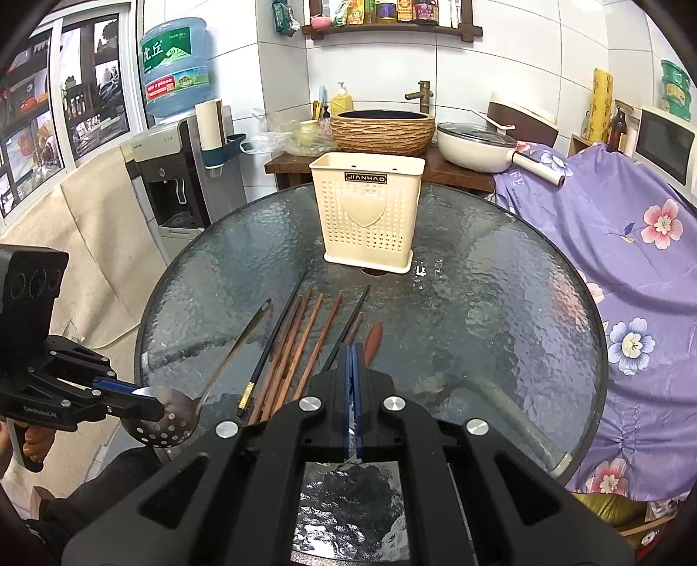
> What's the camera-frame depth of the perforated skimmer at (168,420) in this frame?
about 13.9 centimeters
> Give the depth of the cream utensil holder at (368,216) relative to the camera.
about 34.8 centimeters
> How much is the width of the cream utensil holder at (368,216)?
about 13.5 centimeters
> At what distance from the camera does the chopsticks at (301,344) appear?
about 30.2 centimeters
